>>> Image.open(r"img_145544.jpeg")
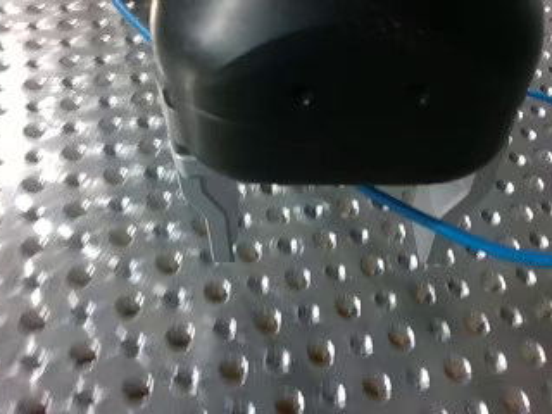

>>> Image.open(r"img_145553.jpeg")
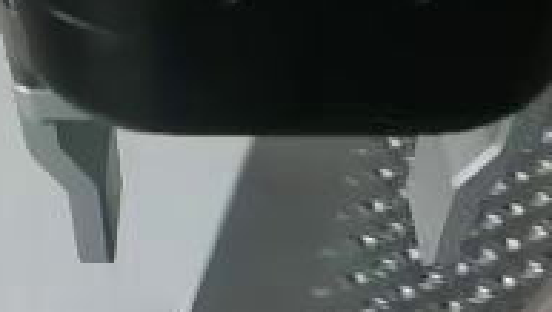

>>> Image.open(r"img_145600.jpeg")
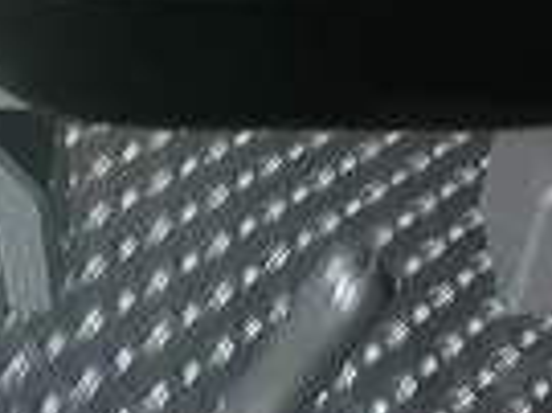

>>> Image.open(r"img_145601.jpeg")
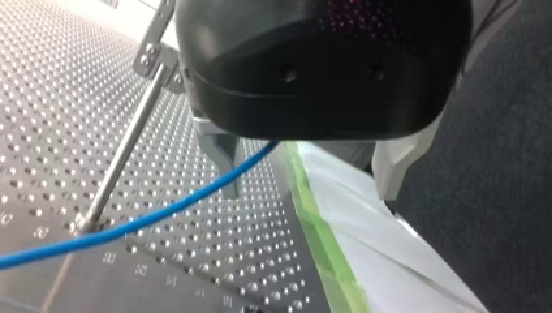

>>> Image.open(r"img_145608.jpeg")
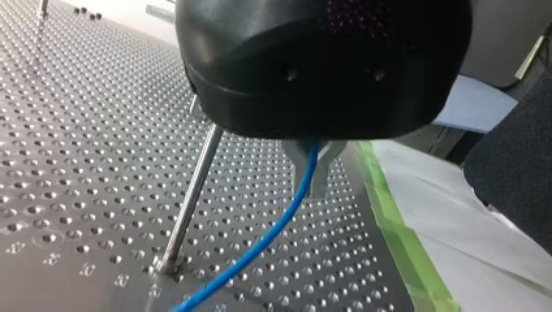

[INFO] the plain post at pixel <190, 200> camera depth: 9.1 inches
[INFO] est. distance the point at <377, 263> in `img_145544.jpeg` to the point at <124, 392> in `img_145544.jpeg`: 3.8 inches
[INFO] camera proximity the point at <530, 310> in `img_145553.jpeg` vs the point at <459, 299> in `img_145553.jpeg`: the point at <530, 310> in `img_145553.jpeg`
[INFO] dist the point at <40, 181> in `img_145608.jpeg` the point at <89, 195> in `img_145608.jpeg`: 1.3 inches
